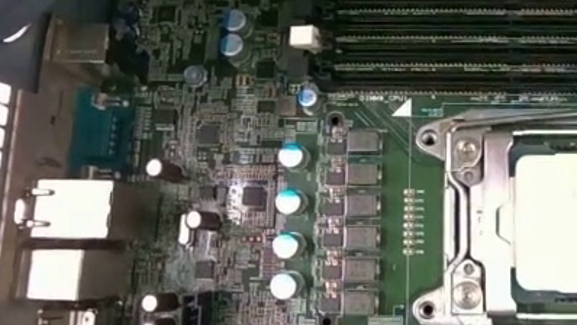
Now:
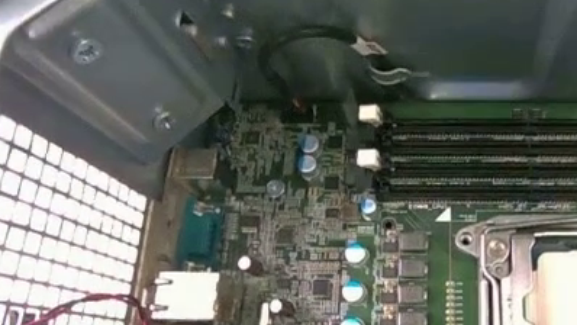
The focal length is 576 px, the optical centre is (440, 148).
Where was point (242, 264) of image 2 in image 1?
[151, 169]
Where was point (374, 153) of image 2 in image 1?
[312, 30]
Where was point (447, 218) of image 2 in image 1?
[406, 112]
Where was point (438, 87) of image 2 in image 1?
out of view
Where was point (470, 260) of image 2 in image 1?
[434, 164]
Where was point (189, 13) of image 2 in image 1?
out of view
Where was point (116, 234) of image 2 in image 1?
out of view
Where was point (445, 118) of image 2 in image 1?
out of view
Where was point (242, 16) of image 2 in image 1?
out of view
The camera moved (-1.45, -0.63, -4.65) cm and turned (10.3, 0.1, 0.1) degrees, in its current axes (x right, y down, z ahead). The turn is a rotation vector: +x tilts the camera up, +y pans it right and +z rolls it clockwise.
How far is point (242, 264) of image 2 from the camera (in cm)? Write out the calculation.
In image 1: (151, 169)
Lens distortion: small
With the camera's turn undone = (151, 169) rotated by (-10.3, -0.1, -0.1) degrees = (143, 275)
Disparity in x = 143 - 242 = -99 px
Pixels from centre = 143 - 440 = -297 px
Depth = (focal length · move right - pixels from centre · move ahead) / disparity = (576 · (-1.45) - (-297) · (-4.65)) / (-99) = (-835.2 - 1381.05) / (-99) = -2216.25 / (-99) = 22.4 cm
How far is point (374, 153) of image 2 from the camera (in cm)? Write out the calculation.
In image 1: (312, 30)
Lens distortion: small
With the camera's turn undone = (312, 30) rotated by (-10.3, -0.1, -0.1) degrees = (313, 135)
Disparity in x = 313 - 374 = -61 px
Pixels from centre = 313 - 440 = -127 px
Depth = (focal length · move right - pixels from centre · move ahead) / disparity = (576 · (-1.45) - (-127) · (-4.65)) / (-61) = (-835.2 - 590.55) / (-61) = -1425.75 / (-61) = 23.4 cm
